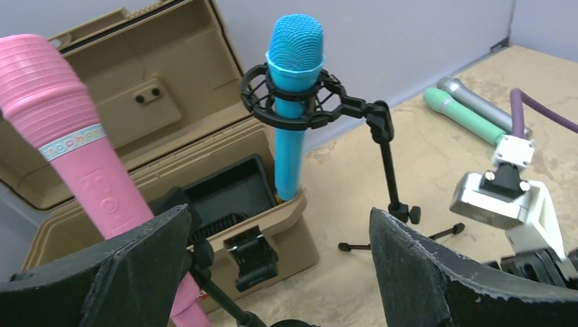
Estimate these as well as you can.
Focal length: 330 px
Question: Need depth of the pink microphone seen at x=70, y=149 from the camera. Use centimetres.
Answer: 19.7 centimeters

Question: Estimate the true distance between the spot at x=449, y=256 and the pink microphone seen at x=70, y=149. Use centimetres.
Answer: 20.9 centimeters

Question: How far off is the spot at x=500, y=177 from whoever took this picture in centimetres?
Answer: 20.1 centimeters

